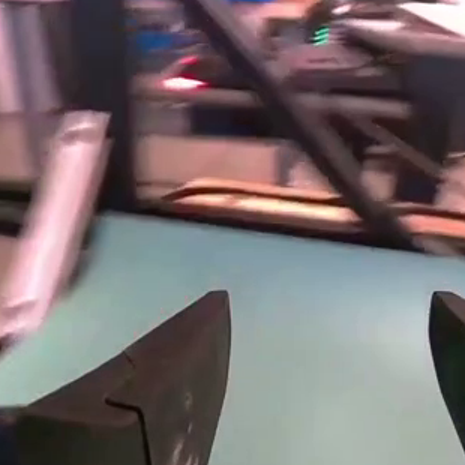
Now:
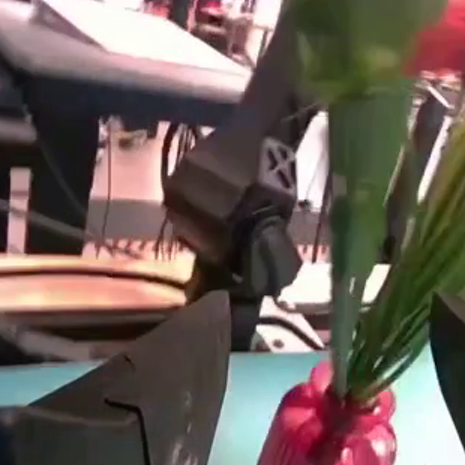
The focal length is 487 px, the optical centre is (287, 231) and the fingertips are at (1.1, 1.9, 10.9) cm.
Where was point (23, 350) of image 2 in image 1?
[413, 245]
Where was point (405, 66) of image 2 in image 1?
out of view
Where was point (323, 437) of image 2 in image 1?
out of view
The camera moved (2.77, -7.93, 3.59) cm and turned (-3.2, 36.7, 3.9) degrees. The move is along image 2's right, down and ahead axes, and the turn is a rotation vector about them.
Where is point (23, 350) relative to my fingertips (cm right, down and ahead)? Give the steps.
In image 1: (413, 245)
Lens distortion: small
Without the rotation = (413, 245) rotated by (3.2, -36.7, -3.9) degrees = (88, 219)
Parallax in y = 219 − 350 = -131 px
Pixels from centre = 219 − 231 = -12 px
Depth = (focal length × move down − pixels from centre × move ahead) / parallax = (487 × (-7.93) − (-12) × 3.59) / (-131) = (-3861.91 − (-43.08)) / (-131) = -3818.83 / (-131) = 29.2 cm
Right of the camera ≈ -16.0 cm
Down from the camera ≈ 7.2 cm
From the fingertips = (right, down, depth) − fingertips = (-16.0, 7.2, 29.2) − (1.1, 1.9, 10.9) = (-17.1, 5.3, 18.3) cm
Between the fingers? no
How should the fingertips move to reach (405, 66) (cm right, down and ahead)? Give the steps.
In image 1: out of view, so can't triangulate
Depth by eye ≈ 11.2 cm
Right of the camera = (x − centre x) × depth / focal length = (405 − 287) × 11.2 / 487 = 2.7 cm
Down from the camera = (y − centre y) × depth / focal length = (66 − 231) × 11.2 / 487 = -3.8 cm
From the fingertips = (right, down, depth) − fingertips = (2.7, -3.8, 11.2) − (1.1, 1.9, 10.9) = (1.6, -5.7, 0.3) cm
Between the fingers? no
